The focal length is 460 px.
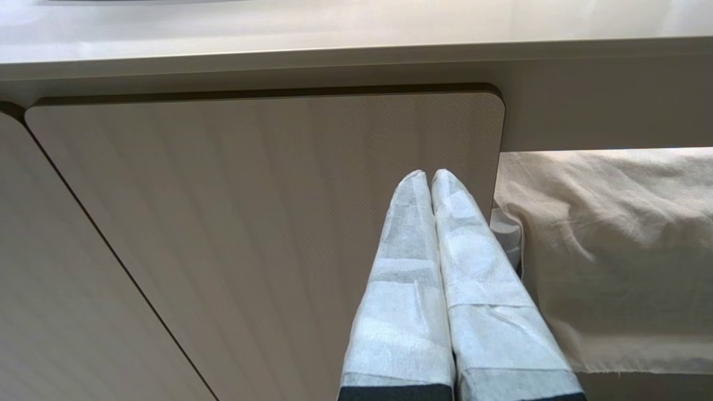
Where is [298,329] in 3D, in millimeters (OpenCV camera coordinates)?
(-74, 169, 601)

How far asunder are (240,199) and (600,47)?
33.5cm

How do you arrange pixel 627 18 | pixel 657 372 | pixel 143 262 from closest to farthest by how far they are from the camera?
pixel 627 18 < pixel 143 262 < pixel 657 372

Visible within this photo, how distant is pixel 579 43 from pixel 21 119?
0.461m

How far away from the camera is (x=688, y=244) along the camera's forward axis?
0.604 meters

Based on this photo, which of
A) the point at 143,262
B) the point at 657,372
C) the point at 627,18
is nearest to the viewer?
the point at 627,18

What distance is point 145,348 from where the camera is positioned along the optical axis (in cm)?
65.8

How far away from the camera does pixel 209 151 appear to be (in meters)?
0.411

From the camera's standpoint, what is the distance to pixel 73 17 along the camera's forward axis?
1.463 feet

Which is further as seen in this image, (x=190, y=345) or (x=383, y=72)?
(x=190, y=345)

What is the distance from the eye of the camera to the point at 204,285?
0.546 metres

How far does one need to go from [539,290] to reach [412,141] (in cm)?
38.2

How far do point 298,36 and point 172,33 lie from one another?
11.2 cm

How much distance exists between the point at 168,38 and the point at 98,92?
7.3cm

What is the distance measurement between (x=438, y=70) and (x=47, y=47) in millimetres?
318

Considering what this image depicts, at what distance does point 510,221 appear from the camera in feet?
2.050

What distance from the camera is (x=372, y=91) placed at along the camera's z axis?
1.190 ft

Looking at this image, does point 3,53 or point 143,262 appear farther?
point 143,262

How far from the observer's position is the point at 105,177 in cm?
44.3

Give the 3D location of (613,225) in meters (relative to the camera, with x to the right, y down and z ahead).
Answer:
(0.364, 0.036, 0.617)

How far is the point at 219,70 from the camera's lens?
0.365 metres

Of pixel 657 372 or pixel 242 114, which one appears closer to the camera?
pixel 242 114

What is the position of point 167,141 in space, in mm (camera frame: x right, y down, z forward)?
(-162, -51, 408)
